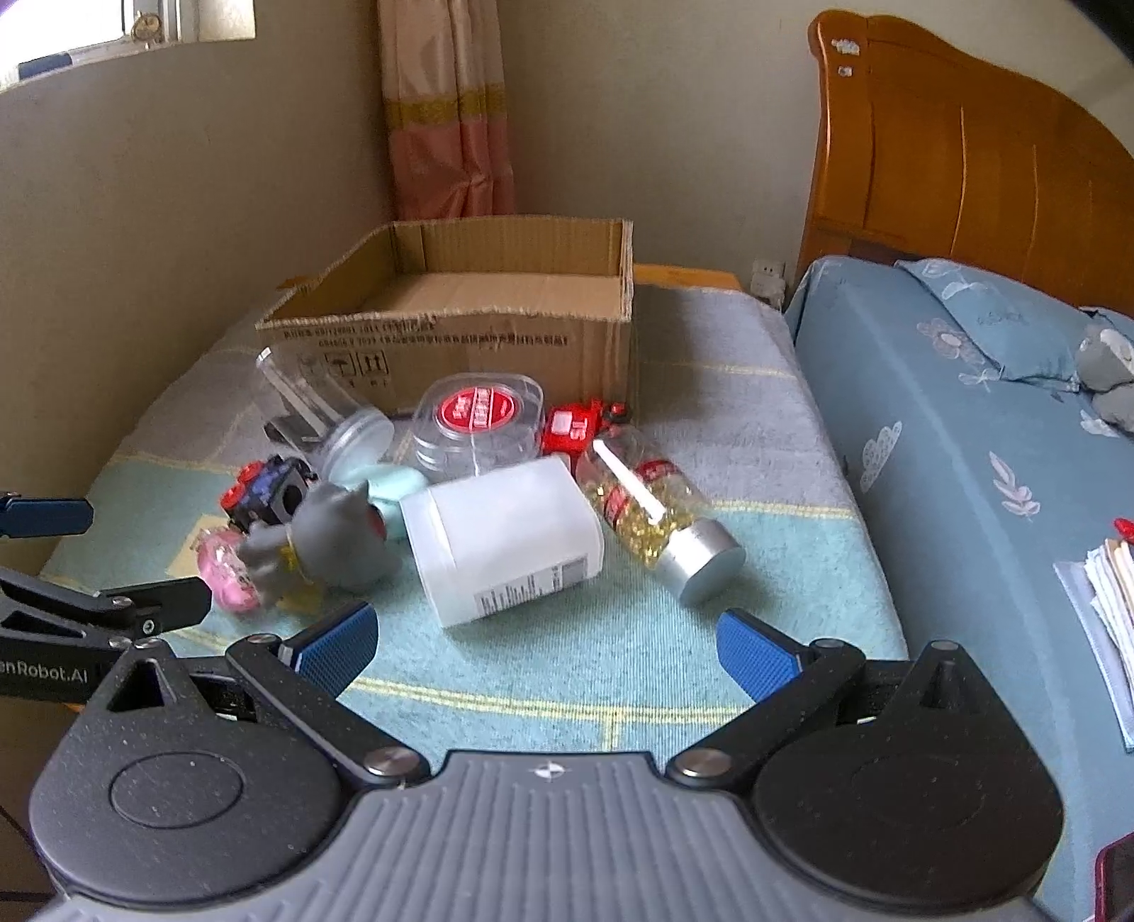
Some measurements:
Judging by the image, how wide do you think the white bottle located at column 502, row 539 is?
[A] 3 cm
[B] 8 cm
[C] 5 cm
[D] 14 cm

[B] 8 cm

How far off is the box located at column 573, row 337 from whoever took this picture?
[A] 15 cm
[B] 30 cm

[B] 30 cm

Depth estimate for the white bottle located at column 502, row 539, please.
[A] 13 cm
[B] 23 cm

[B] 23 cm

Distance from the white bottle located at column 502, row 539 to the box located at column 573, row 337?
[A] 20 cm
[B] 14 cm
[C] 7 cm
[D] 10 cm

[B] 14 cm

